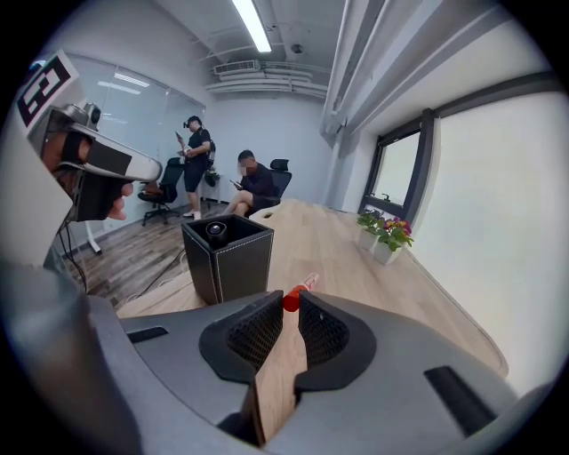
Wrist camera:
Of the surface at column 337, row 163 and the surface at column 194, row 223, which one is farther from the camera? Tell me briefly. The more distant is the surface at column 337, row 163.
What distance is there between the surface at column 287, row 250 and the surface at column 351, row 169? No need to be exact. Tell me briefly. Roughly 1.7 m.
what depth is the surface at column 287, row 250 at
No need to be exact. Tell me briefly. Roughly 0.4 m.
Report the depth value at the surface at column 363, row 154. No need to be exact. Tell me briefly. 1.5 m from the camera.
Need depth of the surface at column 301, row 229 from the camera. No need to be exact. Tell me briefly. About 0.5 m.
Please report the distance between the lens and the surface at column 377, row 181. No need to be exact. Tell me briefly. The surface at column 377, row 181 sits about 1.5 m away.
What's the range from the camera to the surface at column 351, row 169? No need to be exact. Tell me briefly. Estimated at 1.6 m.
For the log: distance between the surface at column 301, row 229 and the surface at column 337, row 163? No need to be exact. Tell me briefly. 2.1 m or so.
